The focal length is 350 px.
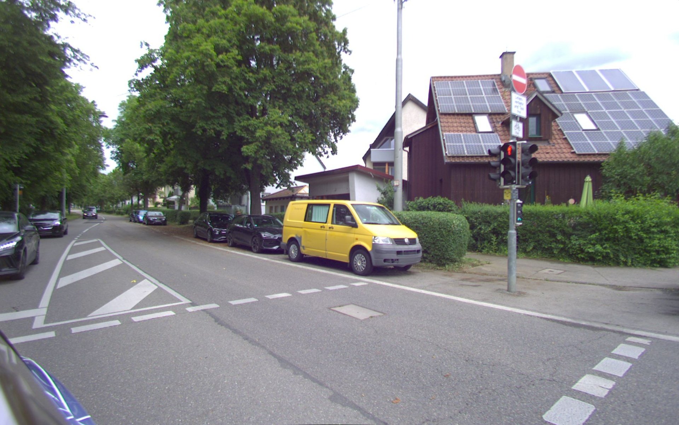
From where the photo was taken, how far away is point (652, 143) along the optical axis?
11544 millimetres

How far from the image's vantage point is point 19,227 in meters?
9.69

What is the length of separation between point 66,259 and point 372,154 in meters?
26.8

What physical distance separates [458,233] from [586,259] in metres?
4.77

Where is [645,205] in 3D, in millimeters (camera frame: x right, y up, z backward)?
(9638, 174, -10909)

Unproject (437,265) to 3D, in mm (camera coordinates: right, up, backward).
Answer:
(3087, -1563, -10523)

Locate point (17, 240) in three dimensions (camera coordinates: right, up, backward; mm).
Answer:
(-7286, -658, -8122)

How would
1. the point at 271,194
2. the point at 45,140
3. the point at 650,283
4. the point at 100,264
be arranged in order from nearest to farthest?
1. the point at 650,283
2. the point at 100,264
3. the point at 45,140
4. the point at 271,194

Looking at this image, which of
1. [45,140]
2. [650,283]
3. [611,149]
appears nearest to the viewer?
[650,283]

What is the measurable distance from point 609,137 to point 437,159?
24.8 ft

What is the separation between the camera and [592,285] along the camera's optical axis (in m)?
8.28

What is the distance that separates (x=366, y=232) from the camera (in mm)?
8839

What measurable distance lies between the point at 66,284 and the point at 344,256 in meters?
6.11

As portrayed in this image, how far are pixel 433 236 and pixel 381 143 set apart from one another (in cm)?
2576

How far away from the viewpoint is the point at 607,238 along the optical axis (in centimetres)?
1116

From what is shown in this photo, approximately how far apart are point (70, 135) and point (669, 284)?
3583 centimetres

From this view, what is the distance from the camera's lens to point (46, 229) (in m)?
18.7

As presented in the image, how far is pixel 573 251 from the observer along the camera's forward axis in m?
11.8

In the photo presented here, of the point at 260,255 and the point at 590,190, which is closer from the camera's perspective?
the point at 260,255

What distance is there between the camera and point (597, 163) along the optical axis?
1486 cm

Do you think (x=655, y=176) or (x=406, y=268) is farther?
(x=655, y=176)

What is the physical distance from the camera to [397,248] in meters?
8.60

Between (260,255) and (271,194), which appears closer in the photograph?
(260,255)
